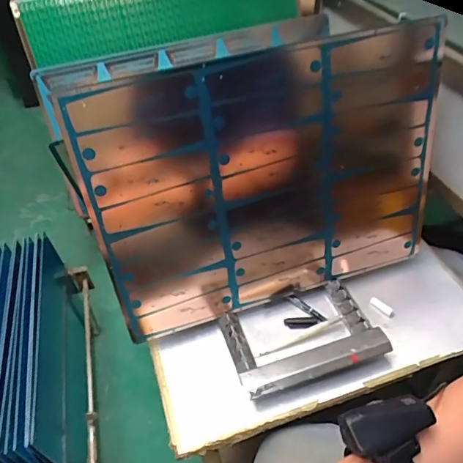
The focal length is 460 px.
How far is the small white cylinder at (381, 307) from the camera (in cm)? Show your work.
Edges: (370, 299), (393, 315)
Actual size ≈ 4.1 cm
Apparent size = √((393 − 370)² + (315 − 299)²) = 28 px
Depth = focal length × actual size / apparent size = 460 × 4.1 / 28 = 67.4 cm
